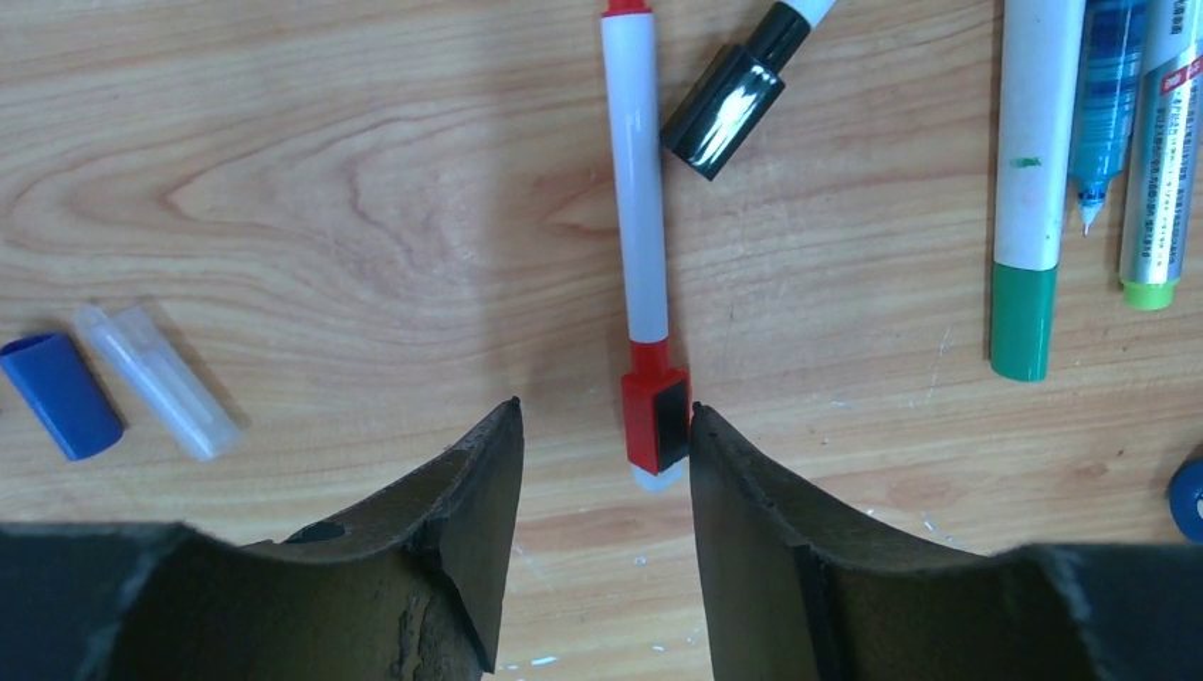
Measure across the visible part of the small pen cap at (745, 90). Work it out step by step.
Real span ≈ 1.4 cm
Edges: (710, 64), (768, 107)
Span in the image = √((768 - 710)² + (107 - 64)²) = 72 px
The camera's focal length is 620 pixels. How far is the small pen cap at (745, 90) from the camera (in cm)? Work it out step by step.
Distance = focal length · real span / span in the image = 620 · 1.4 / 72 = 12.1 cm
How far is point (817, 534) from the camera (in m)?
0.08
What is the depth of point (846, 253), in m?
0.14
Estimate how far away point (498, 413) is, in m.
0.13
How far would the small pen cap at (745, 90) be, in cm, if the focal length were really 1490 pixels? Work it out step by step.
Distance = focal length · real span / span in the image = 1490 · 1.4 / 72 = 29.0 cm
